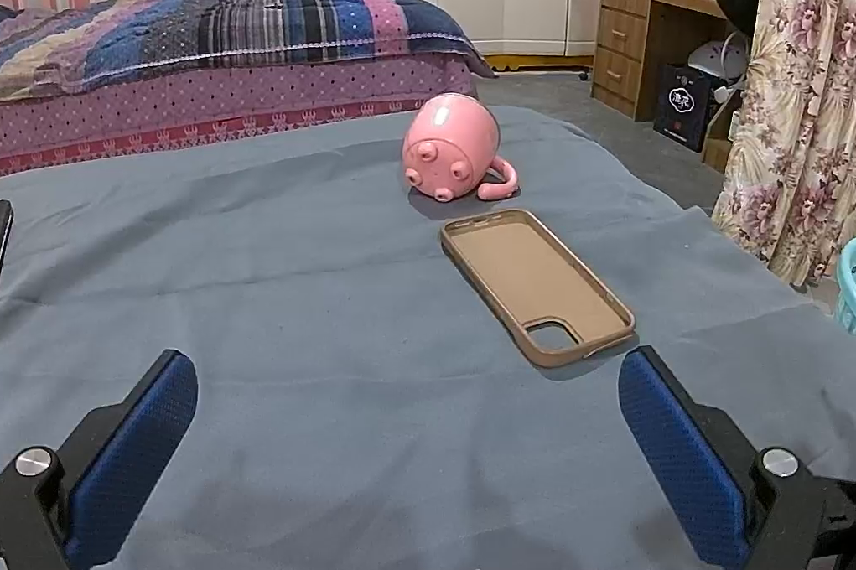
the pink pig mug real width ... 8.2 centimetres.
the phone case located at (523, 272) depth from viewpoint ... 34.2 centimetres.
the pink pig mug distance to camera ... 40.8 centimetres.
